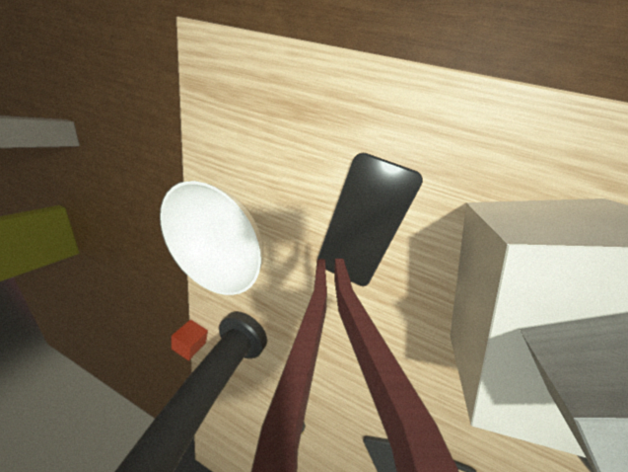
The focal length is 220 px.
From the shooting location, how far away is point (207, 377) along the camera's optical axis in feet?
0.987

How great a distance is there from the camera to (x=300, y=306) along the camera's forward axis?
1.095 ft

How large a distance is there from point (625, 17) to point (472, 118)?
1.021 m

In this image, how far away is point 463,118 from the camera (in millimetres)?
187

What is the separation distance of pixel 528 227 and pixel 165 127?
169.9cm

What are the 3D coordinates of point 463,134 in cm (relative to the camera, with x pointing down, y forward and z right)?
(-8.7, 19.0, 12.8)

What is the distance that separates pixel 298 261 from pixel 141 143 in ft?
5.596

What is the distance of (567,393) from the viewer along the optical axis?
10.2cm

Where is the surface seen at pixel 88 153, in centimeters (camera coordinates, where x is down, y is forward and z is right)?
(-61.6, 167.3, -167.7)

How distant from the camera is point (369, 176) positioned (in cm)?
22.2

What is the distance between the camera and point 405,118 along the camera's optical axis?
201 millimetres

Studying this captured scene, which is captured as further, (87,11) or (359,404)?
(87,11)

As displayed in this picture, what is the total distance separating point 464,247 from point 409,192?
73mm

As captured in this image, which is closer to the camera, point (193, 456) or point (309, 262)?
point (309, 262)

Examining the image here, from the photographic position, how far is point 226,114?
260mm

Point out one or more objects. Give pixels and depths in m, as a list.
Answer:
- box [528,288]: 0.129 m
- phone [369,215]: 0.237 m
- bowl [212,237]: 0.338 m
- plug [464,467]: 0.330 m
- block [189,339]: 0.421 m

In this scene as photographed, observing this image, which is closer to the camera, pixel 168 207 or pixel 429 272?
pixel 429 272

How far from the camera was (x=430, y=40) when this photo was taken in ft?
2.595
